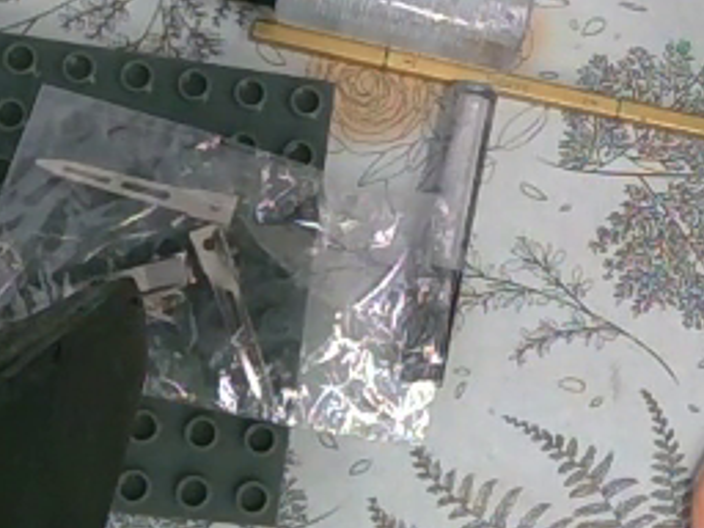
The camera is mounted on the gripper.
**Depth of the spot at pixel (554, 28) from the viewer?**
Approx. 364 mm

**Estimate how far from the lens the spot at pixel (589, 12) is.**
Approx. 365 mm

**Report the depth value at the spot at pixel (174, 39).**
Approx. 353 mm

**dist the spot at pixel (72, 12) to the spot at pixel (174, 39)?**
Approx. 30 mm

**Give the depth of the spot at pixel (72, 12) relative to the camera.**
Approx. 351 mm

**In this picture, how far from the camera is the spot at pixel (240, 160)?**
Approx. 330 mm

